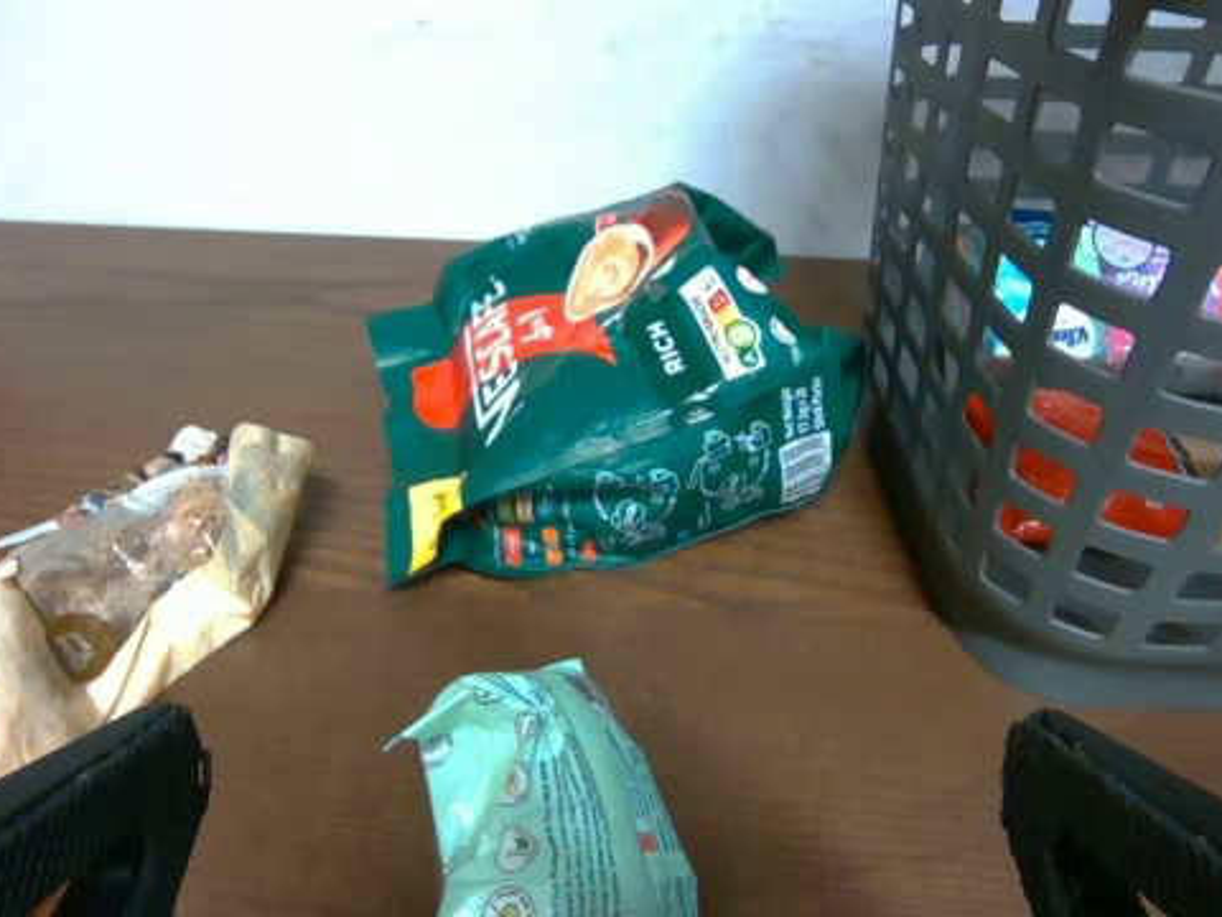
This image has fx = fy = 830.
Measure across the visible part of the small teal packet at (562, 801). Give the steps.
Real span ≈ 6.0 cm
Edges: (438, 840), (649, 775)
Apparent span = √((649 - 438)² + (840 - 775)²) = 221 px
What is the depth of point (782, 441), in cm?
32.9
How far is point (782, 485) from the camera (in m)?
0.34
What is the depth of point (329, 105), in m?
0.56
